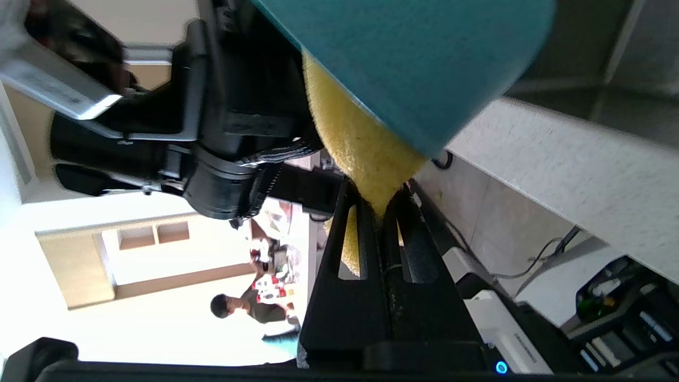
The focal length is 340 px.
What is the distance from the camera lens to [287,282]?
1.966 meters

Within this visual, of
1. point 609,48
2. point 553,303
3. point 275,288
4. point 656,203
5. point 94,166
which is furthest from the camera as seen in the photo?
point 275,288

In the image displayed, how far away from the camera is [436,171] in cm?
201.5

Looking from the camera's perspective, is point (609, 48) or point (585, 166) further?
point (609, 48)

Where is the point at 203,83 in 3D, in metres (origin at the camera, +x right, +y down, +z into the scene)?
(-0.066, -0.052, 0.165)

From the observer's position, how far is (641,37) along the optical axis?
461mm

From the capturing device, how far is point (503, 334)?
48.1 centimetres

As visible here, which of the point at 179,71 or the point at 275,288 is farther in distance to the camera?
the point at 275,288

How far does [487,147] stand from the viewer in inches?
18.81

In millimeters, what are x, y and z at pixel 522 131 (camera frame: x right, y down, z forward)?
(226, -74, 422)

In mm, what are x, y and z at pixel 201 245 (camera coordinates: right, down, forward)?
(-2178, 862, 5331)

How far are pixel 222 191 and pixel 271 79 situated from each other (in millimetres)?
91

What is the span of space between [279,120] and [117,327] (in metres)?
4.050

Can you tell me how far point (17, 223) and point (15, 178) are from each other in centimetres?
35.9

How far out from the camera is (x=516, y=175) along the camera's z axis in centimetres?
43.8

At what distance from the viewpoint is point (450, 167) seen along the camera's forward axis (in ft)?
6.195

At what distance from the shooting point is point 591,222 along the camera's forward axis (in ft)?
1.170

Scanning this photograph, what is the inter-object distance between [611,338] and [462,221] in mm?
1008

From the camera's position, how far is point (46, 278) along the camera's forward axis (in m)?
3.001

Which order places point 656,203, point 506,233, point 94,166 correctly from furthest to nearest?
1. point 506,233
2. point 656,203
3. point 94,166

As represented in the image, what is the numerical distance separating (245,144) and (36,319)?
389.2 cm

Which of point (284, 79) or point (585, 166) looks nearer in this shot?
point (284, 79)

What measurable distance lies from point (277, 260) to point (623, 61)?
71.88 inches
